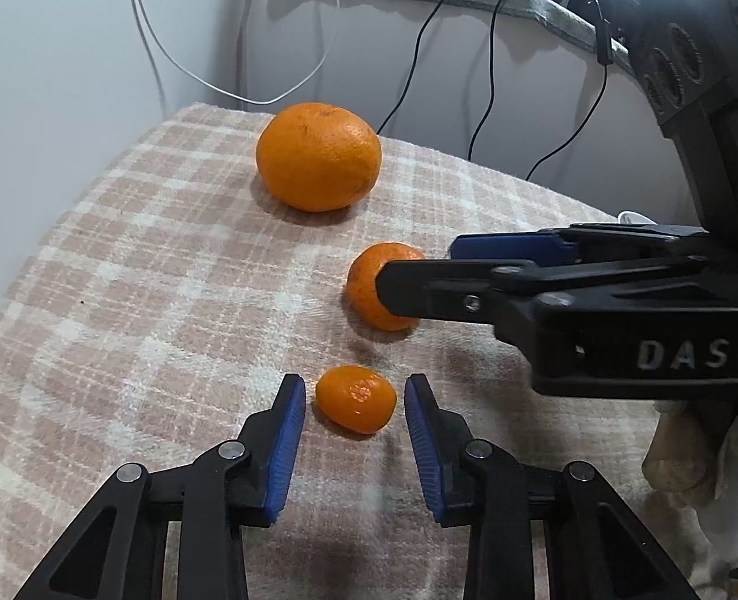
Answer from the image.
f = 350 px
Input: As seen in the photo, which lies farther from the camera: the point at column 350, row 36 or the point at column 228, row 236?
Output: The point at column 350, row 36.
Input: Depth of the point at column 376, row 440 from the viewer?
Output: About 125 millimetres.
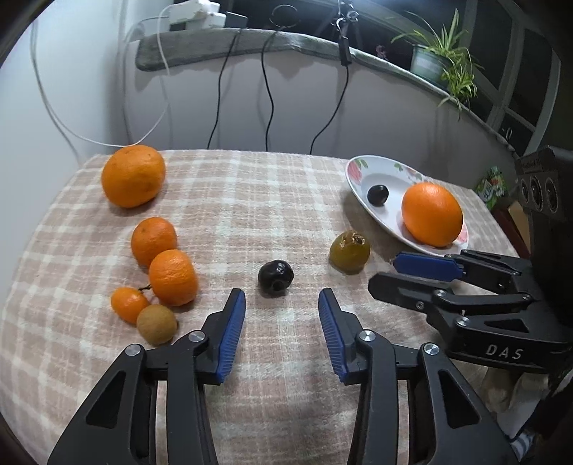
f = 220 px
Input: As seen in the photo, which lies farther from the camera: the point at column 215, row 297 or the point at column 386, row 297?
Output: The point at column 215, row 297.
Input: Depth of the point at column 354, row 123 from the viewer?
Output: About 454 millimetres.
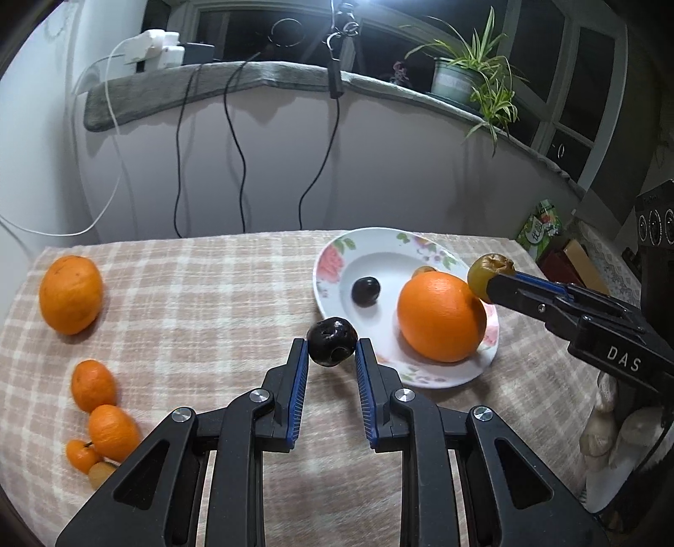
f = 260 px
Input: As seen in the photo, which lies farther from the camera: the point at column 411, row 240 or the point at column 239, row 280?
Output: The point at column 411, row 240.
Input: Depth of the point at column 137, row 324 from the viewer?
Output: About 170 millimetres.
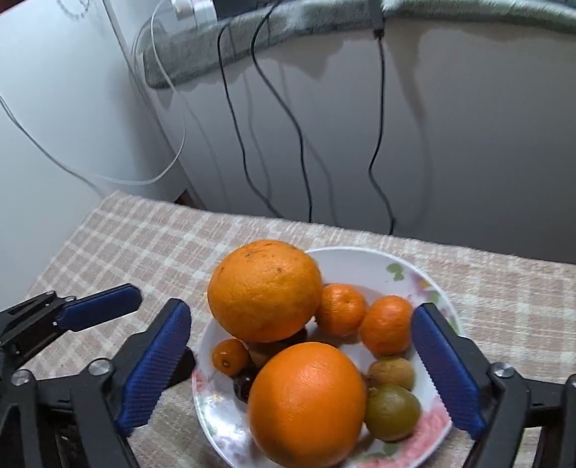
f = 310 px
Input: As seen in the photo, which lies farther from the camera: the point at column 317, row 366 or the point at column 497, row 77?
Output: The point at column 497, row 77.
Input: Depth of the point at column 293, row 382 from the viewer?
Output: About 141 millimetres.
